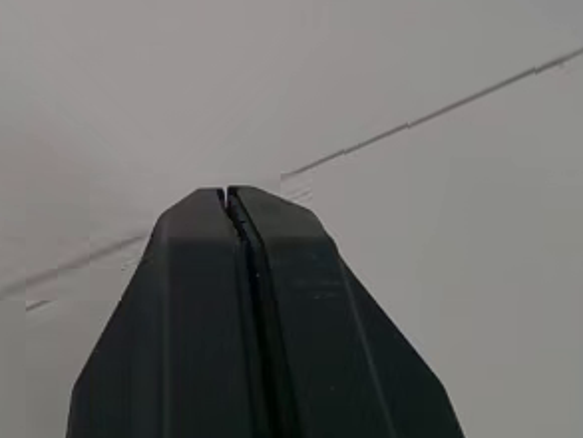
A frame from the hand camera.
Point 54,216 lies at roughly 7 inches from the camera.
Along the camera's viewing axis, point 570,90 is 9 inches out.
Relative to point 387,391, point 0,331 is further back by 3 inches.
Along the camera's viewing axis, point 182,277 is 3 inches out.
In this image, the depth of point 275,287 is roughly 3 inches.
